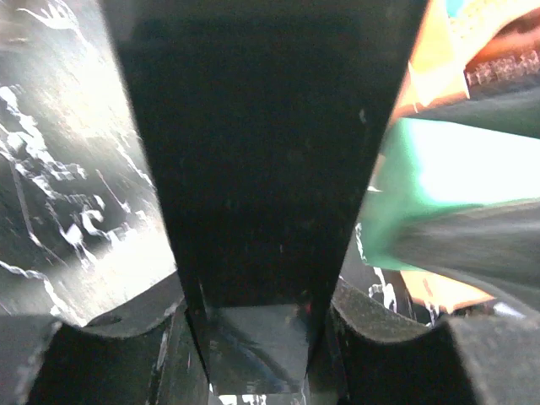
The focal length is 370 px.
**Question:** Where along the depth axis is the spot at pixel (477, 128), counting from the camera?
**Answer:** 0.095 m.

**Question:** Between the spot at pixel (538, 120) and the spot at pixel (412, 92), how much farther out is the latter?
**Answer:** 0.165 m.

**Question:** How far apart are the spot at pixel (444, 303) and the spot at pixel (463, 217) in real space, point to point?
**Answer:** 0.369 m.

